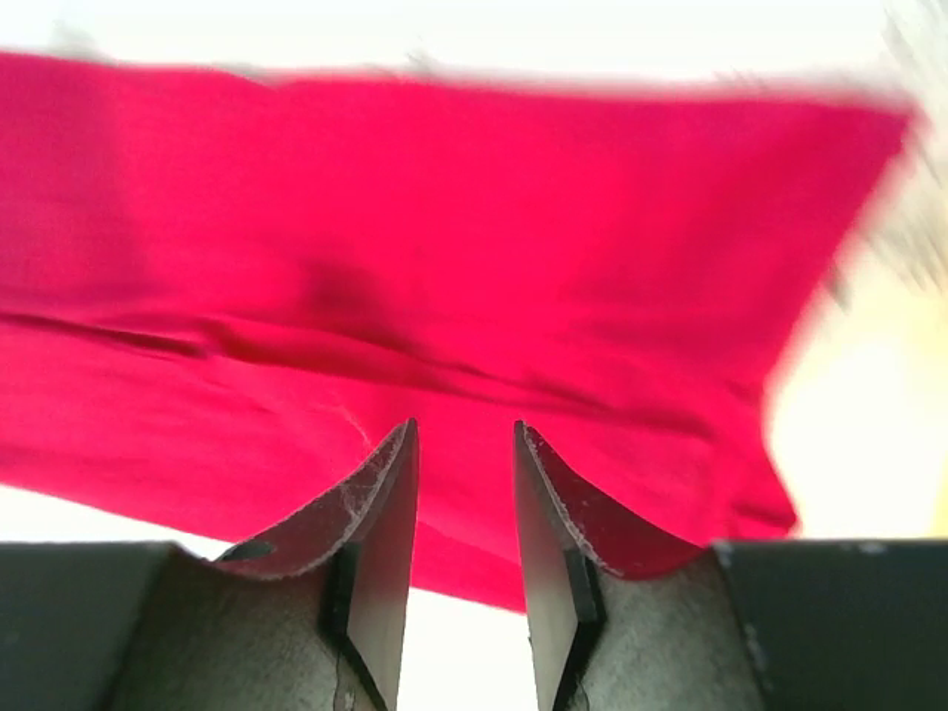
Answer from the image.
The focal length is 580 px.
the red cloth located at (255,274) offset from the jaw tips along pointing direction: 3.9 in.
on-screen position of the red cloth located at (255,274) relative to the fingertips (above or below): Above.
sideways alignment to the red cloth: Left: 3.4 in.
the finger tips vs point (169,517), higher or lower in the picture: Higher.
